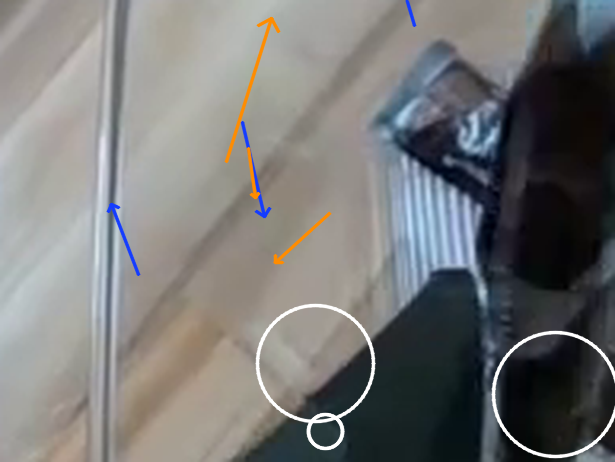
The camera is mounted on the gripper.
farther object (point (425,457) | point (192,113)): point (192,113)
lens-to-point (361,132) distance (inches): 11.4
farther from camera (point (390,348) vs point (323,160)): point (323,160)
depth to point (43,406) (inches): 12.2
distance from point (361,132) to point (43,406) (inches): 4.7
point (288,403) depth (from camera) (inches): 10.9
